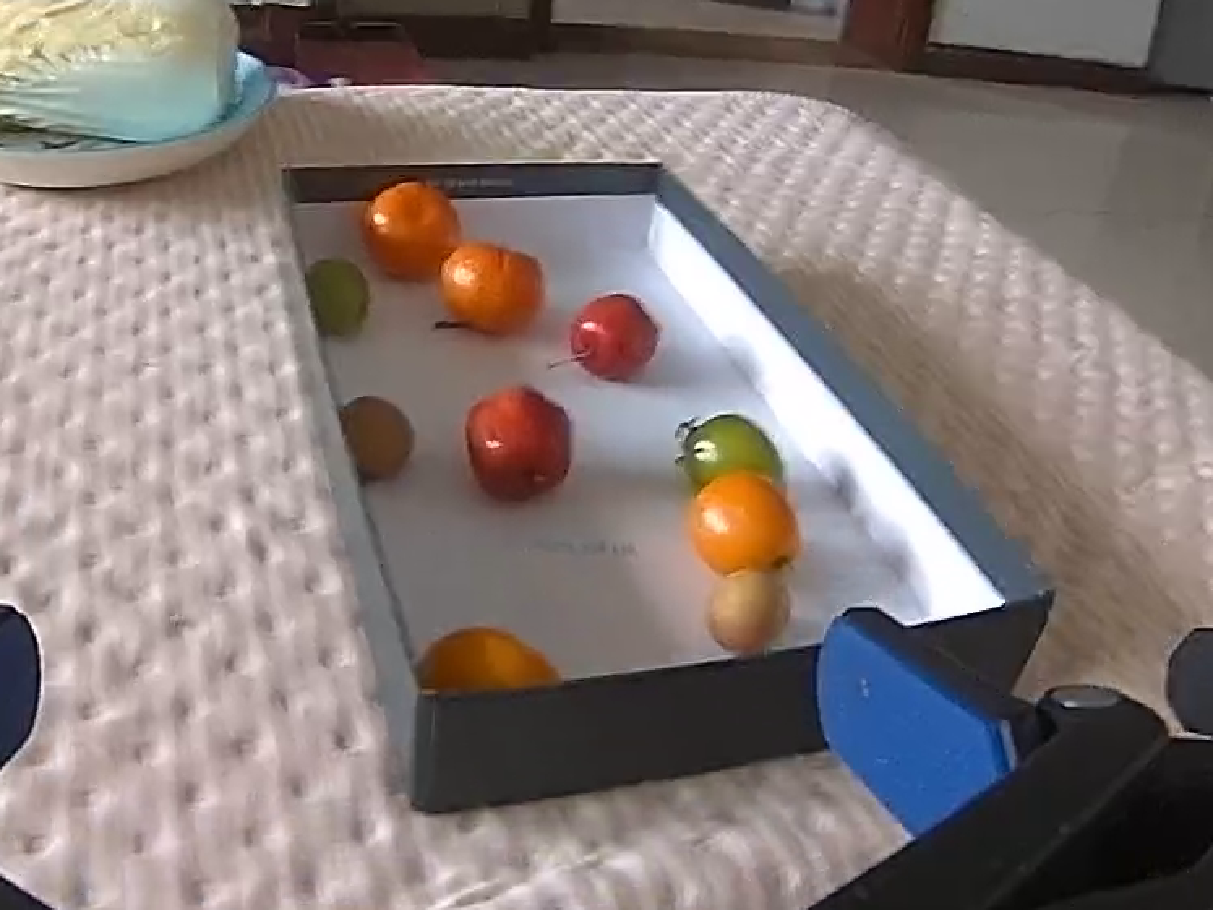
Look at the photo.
Euclidean distance the green fruit seen at x=727, y=442 to the red apple seen at x=511, y=435 (centimetres) ... 6.9
the red apple seen at x=511, y=435 width (centimetres) ... 3.2
